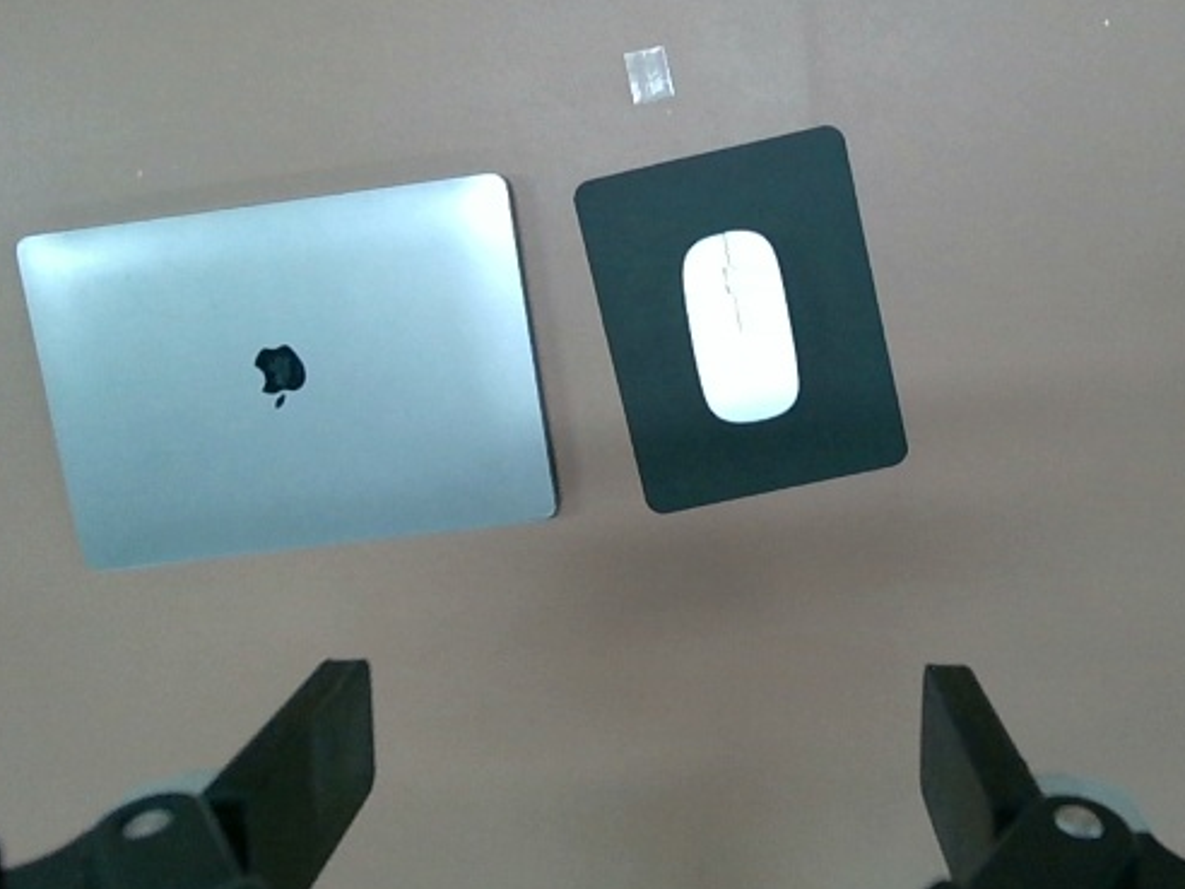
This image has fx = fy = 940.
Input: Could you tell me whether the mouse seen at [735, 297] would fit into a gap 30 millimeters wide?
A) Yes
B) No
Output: B
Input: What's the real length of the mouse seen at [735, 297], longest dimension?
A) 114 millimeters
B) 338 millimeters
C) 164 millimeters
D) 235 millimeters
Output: A
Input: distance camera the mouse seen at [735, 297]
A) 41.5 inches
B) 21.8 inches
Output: B
